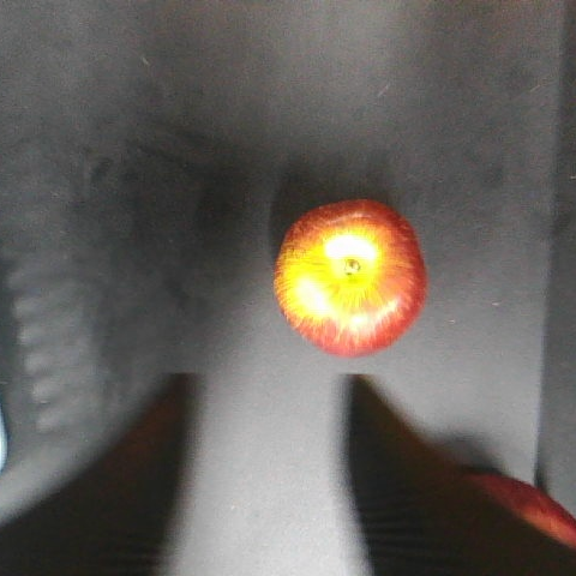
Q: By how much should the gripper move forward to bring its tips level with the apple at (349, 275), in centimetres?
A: approx. 14.2 centimetres
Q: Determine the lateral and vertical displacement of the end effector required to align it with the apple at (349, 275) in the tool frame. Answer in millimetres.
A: right by 38 millimetres and down by 25 millimetres
